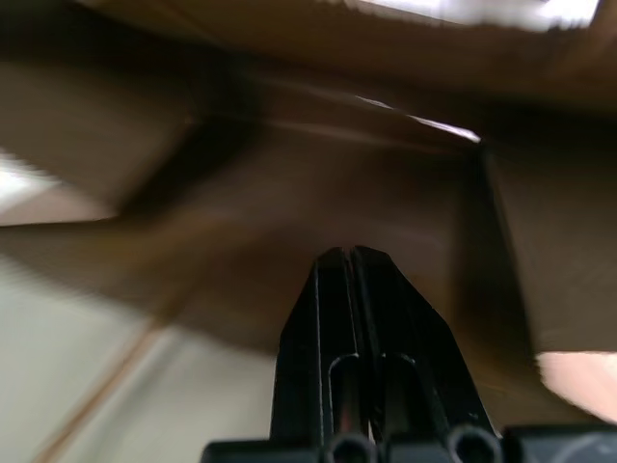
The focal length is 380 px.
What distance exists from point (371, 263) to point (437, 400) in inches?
1.23

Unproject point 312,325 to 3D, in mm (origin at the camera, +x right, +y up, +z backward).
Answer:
(2, -17, -67)

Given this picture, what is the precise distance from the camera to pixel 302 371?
6.0 cm

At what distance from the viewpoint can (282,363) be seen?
0.062 metres

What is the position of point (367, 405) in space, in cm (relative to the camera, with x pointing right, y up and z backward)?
(1.0, -2.8, -6.1)

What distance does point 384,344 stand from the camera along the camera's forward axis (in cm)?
6.2

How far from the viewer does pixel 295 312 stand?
7.1 cm

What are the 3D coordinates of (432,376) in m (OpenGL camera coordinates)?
(0.020, -0.023, -0.059)

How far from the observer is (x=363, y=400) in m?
0.060

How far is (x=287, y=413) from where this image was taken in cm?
5.5

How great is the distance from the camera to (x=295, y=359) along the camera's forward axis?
0.062 meters

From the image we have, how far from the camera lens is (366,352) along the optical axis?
0.210 feet

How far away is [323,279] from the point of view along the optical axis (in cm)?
7.7
